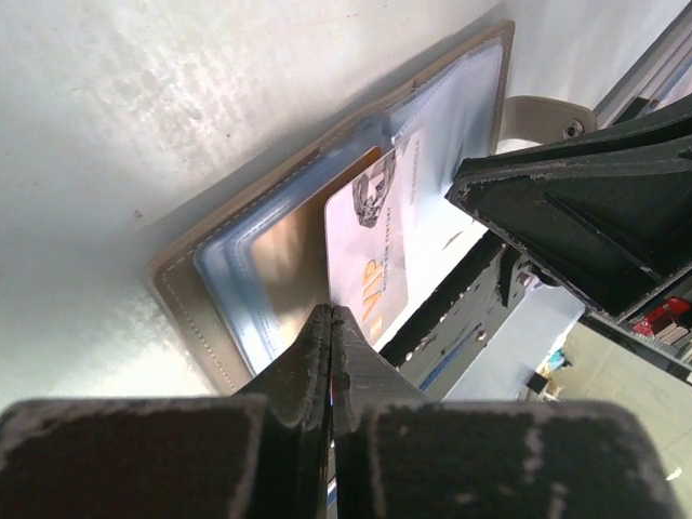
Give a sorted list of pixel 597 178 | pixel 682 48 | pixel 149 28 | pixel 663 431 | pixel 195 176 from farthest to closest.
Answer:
pixel 663 431 → pixel 682 48 → pixel 597 178 → pixel 195 176 → pixel 149 28

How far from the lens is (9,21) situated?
7.3 centimetres

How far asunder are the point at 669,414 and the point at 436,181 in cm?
483.7

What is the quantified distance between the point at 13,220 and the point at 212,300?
5.4 centimetres

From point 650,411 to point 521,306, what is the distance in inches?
179.36

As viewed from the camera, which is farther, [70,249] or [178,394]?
[178,394]

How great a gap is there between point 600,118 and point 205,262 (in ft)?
1.036

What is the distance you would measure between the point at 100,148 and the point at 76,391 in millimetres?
65

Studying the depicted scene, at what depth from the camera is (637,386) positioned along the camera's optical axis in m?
4.078

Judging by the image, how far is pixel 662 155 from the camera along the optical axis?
154 mm

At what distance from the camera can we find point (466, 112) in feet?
0.589

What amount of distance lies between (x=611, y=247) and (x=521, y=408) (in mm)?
162

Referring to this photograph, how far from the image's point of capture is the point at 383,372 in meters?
0.089

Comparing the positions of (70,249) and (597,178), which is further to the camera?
(597,178)

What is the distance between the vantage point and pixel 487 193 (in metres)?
0.182

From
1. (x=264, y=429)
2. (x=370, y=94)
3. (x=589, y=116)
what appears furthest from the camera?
(x=589, y=116)

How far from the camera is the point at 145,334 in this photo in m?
0.125

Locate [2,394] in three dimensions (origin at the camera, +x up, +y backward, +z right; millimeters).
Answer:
(-31, -103, -78)

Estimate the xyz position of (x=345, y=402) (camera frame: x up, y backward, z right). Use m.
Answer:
(-0.023, -0.073, 0.000)

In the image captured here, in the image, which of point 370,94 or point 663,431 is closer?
point 370,94

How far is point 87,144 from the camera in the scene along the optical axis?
9.1 cm

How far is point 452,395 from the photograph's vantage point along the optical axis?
1.389 ft

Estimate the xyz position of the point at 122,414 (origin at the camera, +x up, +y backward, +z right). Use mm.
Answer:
(-11, -32, -16)
